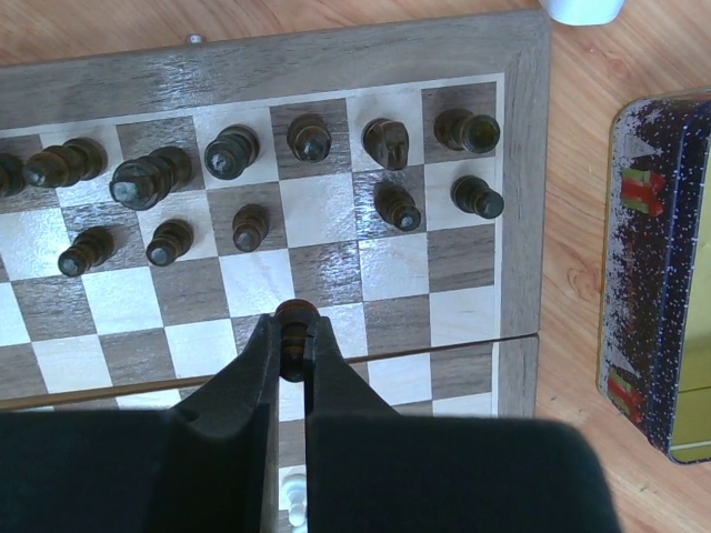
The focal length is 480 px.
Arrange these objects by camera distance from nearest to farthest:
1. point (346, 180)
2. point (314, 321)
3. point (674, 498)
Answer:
1. point (314, 321)
2. point (346, 180)
3. point (674, 498)

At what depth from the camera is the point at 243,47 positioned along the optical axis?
17.9 centimetres

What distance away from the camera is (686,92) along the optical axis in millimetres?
221

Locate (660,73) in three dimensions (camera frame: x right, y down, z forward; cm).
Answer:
(14.0, -8.9, 22.9)

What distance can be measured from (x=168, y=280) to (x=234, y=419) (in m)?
0.151

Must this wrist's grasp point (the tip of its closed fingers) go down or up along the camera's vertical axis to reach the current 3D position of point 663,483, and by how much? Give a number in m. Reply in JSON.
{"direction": "down", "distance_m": 0.122}

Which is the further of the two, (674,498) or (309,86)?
(674,498)

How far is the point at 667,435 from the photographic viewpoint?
0.235 metres

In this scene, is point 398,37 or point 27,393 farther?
point 27,393

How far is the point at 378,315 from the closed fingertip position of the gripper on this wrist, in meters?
0.082

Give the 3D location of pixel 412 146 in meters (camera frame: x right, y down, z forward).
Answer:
(0.023, -0.050, 0.200)

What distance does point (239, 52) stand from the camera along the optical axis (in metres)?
0.179

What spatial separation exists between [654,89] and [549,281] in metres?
0.102

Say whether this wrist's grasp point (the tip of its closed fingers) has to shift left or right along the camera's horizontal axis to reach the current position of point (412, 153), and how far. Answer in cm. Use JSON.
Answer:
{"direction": "right", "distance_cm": 4.1}

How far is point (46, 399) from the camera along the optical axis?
0.713 feet

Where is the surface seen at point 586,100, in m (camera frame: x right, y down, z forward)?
(0.107, -0.077, 0.229)

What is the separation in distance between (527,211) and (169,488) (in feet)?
0.677

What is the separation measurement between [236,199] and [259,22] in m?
0.076

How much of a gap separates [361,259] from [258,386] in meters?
0.131

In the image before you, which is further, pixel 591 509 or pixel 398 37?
pixel 398 37

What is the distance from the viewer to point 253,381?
0.091 metres

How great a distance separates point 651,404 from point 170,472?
26.3cm

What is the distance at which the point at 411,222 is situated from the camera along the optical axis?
7.24 inches

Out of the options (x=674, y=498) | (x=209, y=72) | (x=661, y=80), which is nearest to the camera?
(x=209, y=72)

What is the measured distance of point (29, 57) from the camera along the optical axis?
0.190 meters

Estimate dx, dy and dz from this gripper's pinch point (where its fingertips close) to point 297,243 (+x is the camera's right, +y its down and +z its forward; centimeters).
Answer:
(-0.8, -2.9, 5.9)

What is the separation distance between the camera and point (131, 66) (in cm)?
17.5
